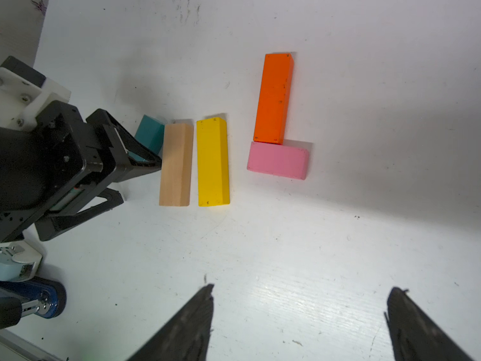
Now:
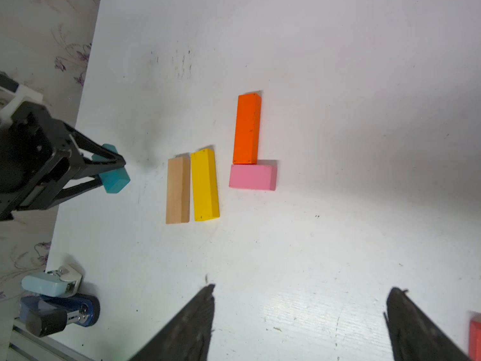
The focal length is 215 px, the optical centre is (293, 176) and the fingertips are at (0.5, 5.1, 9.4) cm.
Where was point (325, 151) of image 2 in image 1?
[373, 138]
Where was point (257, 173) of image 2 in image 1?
[284, 156]
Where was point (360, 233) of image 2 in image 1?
[410, 242]
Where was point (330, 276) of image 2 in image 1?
[368, 288]
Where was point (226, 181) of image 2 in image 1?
[243, 162]
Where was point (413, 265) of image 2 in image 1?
[472, 285]
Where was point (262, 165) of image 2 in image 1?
[292, 147]
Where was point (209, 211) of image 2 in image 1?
[218, 197]
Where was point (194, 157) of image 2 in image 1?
[200, 126]
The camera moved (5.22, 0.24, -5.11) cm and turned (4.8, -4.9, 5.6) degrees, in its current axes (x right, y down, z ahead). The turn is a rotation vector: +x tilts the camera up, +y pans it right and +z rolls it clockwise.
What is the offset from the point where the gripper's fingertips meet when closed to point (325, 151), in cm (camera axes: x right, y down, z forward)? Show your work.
Match in image 1: (373, 138)
Lens distortion: small
With the camera's turn undone = (373, 138) rotated by (-4.8, 4.9, -5.6) degrees = (390, 147)
Disparity in x = 390 - 325 = 65 px
Pixels from centre = 390 - 293 = 97 px
Depth = (focal length * move right - pixels from centre * move ahead) / disparity = (215 * 5.22 - 97 * (-5.11)) / 65 = (1122.3 - (-495.67)) / 65 = 1617.97 / 65 = 24.9 cm
Right of the camera = (x - centre x) * depth / focal length = (325 - 293) * 24.9 / 215 = 3.7 cm
Down from the camera = (y - centre y) * depth / focal length = (151 - 176) * 24.9 / 215 = -2.9 cm
Offset = (right, down, depth) - fingertips = (3.7, -2.9, 24.9) - (0.5, 5.1, 9.4) = (3.2, -8.0, 15.5) cm
Between the fingers? no
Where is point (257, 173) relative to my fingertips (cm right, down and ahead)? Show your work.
Match in image 1: (284, 156)
Lens distortion: small
With the camera's turn undone = (284, 156) rotated by (-4.8, 4.9, -5.6) degrees = (301, 174)
Disparity in x = 301 - 257 = 44 px
Pixels from centre = 301 - 293 = 8 px
Depth = (focal length * move right - pixels from centre * move ahead) / disparity = (215 * 5.22 - 8 * (-5.11)) / 44 = (1122.3 - (-40.88)) / 44 = 1163.18 / 44 = 26.4 cm
Right of the camera = (x - centre x) * depth / focal length = (257 - 293) * 26.4 / 215 = -4.4 cm
Down from the camera = (y - centre y) * depth / focal length = (173 - 176) * 26.4 / 215 = -0.4 cm
Offset = (right, down, depth) - fingertips = (-4.4, -0.4, 26.4) - (0.5, 5.1, 9.4) = (-4.9, -5.5, 17.0) cm
Between the fingers? no
